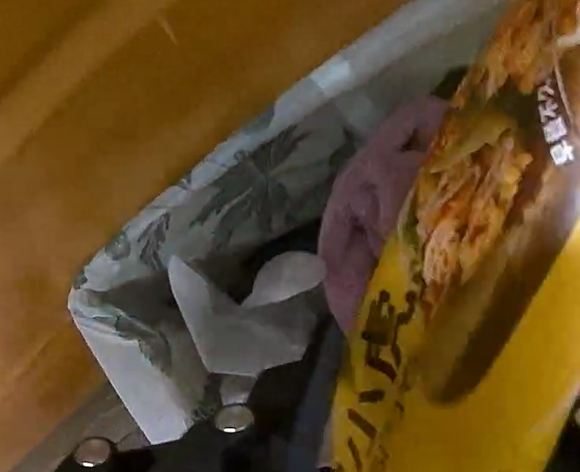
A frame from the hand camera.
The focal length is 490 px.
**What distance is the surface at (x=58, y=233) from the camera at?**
Maybe 9.6 cm.

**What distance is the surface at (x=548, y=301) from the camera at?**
Maybe 6.0 cm.

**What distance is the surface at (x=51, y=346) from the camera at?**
Maybe 14.1 cm.

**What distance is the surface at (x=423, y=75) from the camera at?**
Maybe 12.0 cm.

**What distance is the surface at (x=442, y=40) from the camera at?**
Maybe 11.5 cm.

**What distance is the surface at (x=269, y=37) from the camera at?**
Maybe 8.7 cm.

